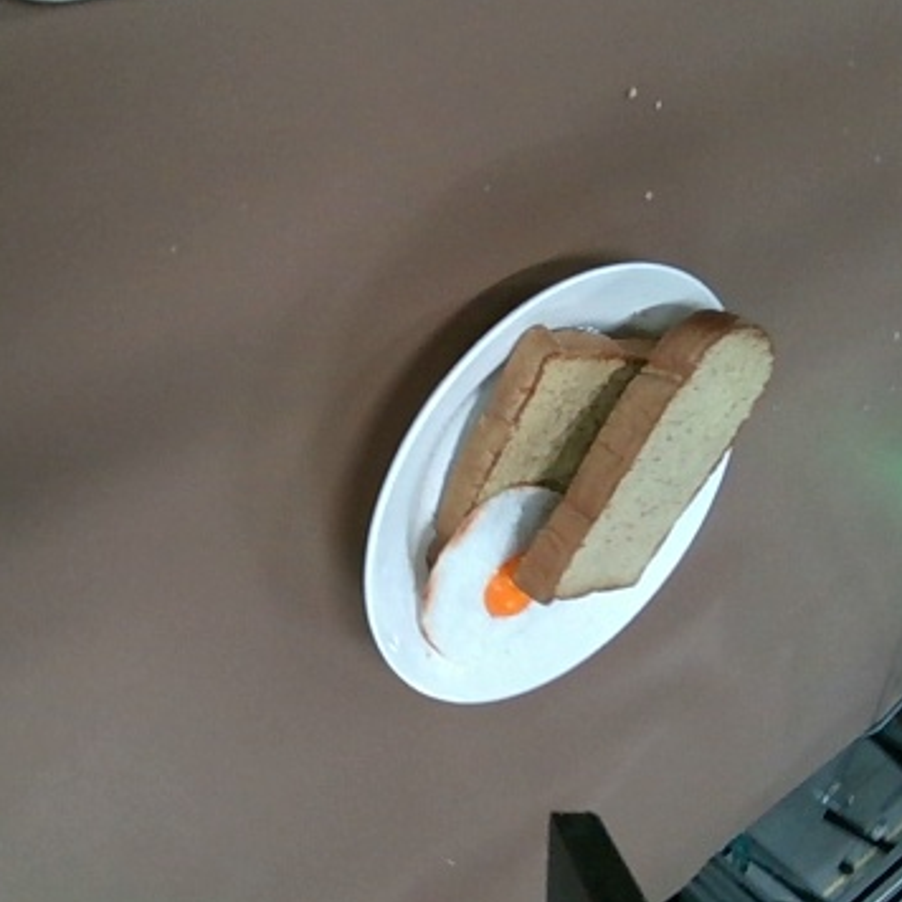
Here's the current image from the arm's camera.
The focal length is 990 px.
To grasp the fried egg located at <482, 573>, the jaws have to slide right.
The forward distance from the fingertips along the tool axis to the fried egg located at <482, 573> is 26.8 cm.
